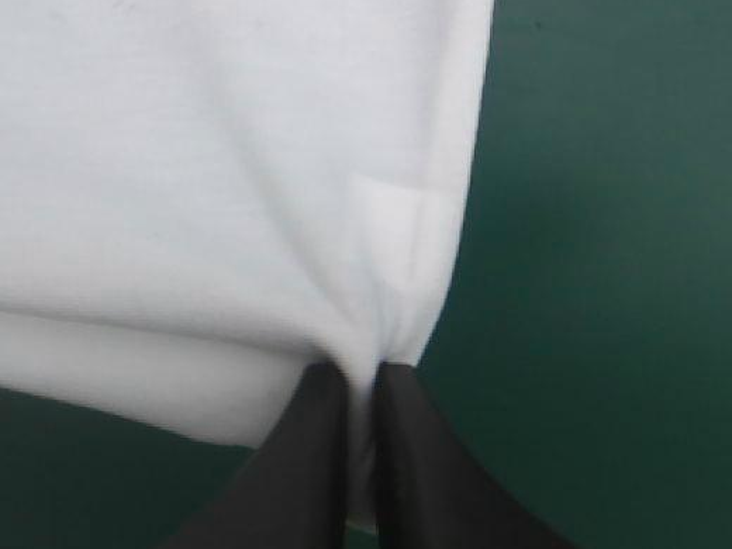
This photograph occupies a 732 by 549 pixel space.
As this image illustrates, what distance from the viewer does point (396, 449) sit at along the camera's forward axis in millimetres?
92

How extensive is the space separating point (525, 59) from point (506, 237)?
0.150ft

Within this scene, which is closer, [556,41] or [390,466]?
[390,466]

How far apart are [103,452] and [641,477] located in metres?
0.156

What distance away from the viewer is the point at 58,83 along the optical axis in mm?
179

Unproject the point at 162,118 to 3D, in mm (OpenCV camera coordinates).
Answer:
(-53, -40, 178)

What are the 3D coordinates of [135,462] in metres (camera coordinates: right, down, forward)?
(-0.069, 0.057, 0.213)

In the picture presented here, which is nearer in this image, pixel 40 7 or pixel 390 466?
pixel 390 466

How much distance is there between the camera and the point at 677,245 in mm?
182

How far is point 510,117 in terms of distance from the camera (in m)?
0.177

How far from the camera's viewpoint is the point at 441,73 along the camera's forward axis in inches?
6.60

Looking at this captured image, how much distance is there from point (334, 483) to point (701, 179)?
133 mm

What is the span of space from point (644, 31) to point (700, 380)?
93 millimetres

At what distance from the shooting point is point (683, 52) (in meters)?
0.170

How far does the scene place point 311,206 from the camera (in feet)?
0.560

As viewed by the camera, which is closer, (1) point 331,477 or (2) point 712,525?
(1) point 331,477

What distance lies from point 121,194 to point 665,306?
14.5cm

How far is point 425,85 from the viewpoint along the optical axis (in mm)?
169

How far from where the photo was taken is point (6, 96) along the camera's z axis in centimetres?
18.1

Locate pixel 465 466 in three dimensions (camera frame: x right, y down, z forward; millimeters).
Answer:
(12, 23, 88)

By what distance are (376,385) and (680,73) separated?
0.385 feet
